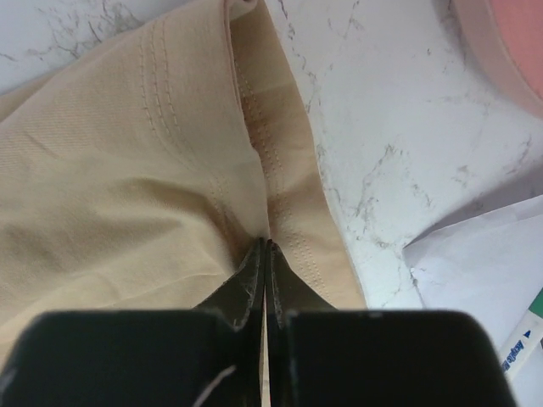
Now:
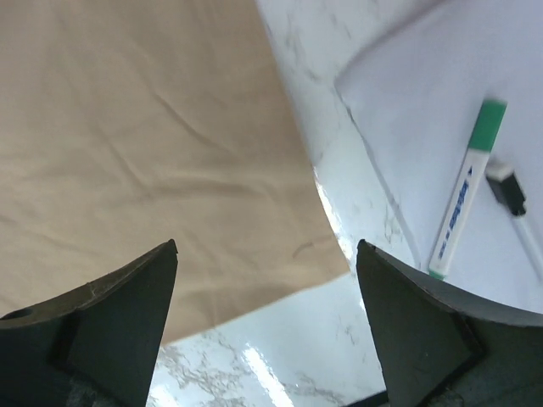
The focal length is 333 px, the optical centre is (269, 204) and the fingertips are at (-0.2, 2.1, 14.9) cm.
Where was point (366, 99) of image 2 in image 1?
[437, 272]
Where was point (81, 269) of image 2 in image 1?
out of view
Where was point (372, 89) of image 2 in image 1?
[447, 265]
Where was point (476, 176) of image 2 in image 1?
[533, 340]
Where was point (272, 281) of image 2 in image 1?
out of view
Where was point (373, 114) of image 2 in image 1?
[442, 288]
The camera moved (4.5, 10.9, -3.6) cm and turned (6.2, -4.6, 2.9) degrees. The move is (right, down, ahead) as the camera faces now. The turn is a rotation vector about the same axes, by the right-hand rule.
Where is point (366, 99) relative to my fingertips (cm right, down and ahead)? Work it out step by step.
In image 1: (437, 272)
Lens distortion: small
Corrected for the turn = (437, 272) rotated by (-6.2, 4.6, -2.9) degrees = (482, 305)
Disparity in y = 305 - 99 = 206 px
Pixels from centre = 305 - 204 = 101 px
Depth = (focal length * move down - pixels from centre * move ahead) / disparity = (333 * 10.9 - 101 * (-3.6)) / 206 = (3629.7 - (-363.6)) / 206 = 3993.3 / 206 = 19.4 cm
Right of the camera = (x - centre x) * depth / focal length = (366 - 269) * 19.4 / 333 = 5.7 cm
Down from the camera = (y - centre y) * depth / focal length = (99 - 204) * 19.4 / 333 = -6.1 cm
From the fingertips = (right, down, depth) - fingertips = (5.7, -6.1, 19.4) - (-0.2, 2.1, 14.9) = (5.9, -8.2, 4.5) cm
Between the fingers? no
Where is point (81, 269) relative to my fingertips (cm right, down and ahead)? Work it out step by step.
In image 1: out of view, so can't triangulate
Depth: about 22.5 cm
Right of the camera: about -12.9 cm
Down from the camera: about 4.4 cm
From the fingertips = (right, down, depth) - fingertips = (-12.9, 4.4, 22.5) - (-0.2, 2.1, 14.9) = (-12.7, 2.3, 7.6) cm
Between the fingers? no
